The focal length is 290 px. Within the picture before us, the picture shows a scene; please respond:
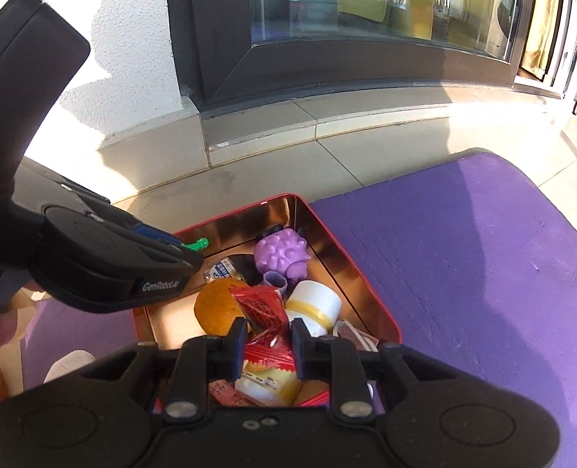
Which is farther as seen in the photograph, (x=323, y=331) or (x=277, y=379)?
(x=323, y=331)

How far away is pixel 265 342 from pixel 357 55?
23.44 inches

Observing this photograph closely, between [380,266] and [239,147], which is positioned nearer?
[380,266]

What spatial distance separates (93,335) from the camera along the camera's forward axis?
25.1 centimetres

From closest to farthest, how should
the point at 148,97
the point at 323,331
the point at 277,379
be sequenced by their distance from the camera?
the point at 277,379 → the point at 323,331 → the point at 148,97

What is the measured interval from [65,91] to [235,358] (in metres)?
0.395

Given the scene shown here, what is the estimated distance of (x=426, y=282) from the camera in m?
0.303

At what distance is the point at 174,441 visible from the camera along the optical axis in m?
0.043

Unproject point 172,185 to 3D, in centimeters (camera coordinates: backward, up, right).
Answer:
(-42.9, 7.6, -17.7)

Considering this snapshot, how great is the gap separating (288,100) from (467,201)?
36.8 cm

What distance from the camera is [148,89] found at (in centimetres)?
33.8

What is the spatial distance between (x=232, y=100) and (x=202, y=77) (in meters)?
0.076

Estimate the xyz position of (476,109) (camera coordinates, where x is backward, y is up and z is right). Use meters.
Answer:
(-0.665, 0.359, 0.535)

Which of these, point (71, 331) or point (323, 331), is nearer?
point (323, 331)

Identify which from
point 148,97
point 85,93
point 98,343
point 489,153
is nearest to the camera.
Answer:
point 98,343

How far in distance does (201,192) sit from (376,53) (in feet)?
1.556

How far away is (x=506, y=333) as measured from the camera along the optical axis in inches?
10.16

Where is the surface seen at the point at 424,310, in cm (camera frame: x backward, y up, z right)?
(-28.1, -7.7, 14.3)

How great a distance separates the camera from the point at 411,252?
12.98 inches

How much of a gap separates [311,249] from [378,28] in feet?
1.875

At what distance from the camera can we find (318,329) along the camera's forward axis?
21.7cm

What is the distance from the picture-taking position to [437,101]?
1.984ft

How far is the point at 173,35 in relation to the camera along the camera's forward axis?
355 millimetres
